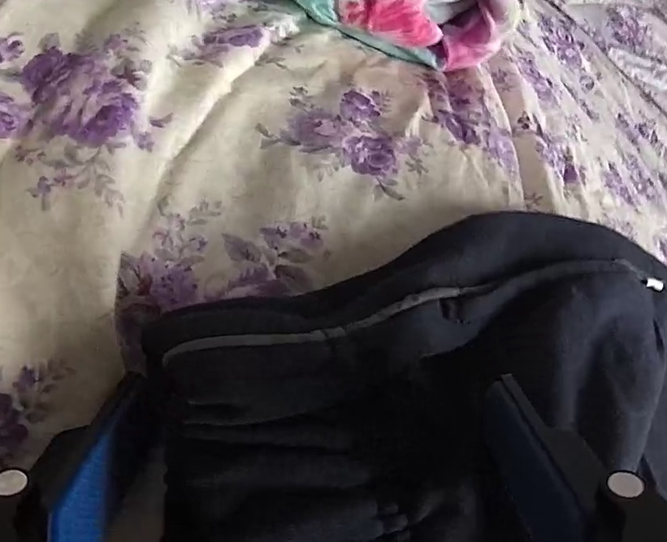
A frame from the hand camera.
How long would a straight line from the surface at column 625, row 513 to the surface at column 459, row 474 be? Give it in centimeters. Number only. 4.0
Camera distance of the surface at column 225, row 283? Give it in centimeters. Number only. 11.9
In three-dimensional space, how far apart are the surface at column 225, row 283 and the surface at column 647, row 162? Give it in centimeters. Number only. 48.8
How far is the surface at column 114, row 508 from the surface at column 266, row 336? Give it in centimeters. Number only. 4.7
